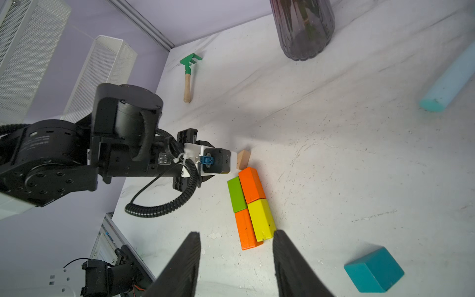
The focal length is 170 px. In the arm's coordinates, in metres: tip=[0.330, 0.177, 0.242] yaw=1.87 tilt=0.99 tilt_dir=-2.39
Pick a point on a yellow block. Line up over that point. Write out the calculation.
Yellow block: pixel (259, 210)
Going straight down, the gripper lands at: (312, 226)
Error right in the picture ≈ -0.078 m
Error up in the picture ≈ 0.023 m
Picture right, in the arm's axes = (cos(yaw), sin(yaw)) = (cos(1.87), sin(1.87)) = (-0.295, 0.956)
Picture up, in the arm's axes = (-sin(yaw), cos(yaw)) = (-0.956, -0.295)
Move = error right × picture right + error up × picture up = -0.078 × (-0.295, 0.956) + 0.023 × (-0.956, -0.295) = (0.001, -0.081) m
Goal = tip + move = (0.330, 0.177) + (0.001, -0.081) = (0.331, 0.096) m
Distance to move = √(0.001² + (-0.081)²) = 0.081 m
Lined up before the move (within 0.02 m)? 0.081 ≥ 0.02, so no
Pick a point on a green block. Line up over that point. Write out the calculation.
Green block: pixel (238, 201)
Going straight down, the gripper lands at: (312, 226)
Error right in the picture ≈ -0.123 m
Error up in the picture ≈ 0.039 m
Picture right, in the arm's axes = (cos(yaw), sin(yaw)) = (cos(1.87), sin(1.87)) = (-0.295, 0.956)
Picture up, in the arm's axes = (-sin(yaw), cos(yaw)) = (-0.956, -0.295)
Move = error right × picture right + error up × picture up = -0.123 × (-0.295, 0.956) + 0.039 × (-0.956, -0.295) = (-0.001, -0.129) m
Goal = tip + move = (0.330, 0.177) + (-0.001, -0.129) = (0.329, 0.048) m
Distance to move = √((-0.001)² + (-0.129)²) = 0.129 m
Lined up before the move (within 0.02 m)? 0.129 ≥ 0.02, so no
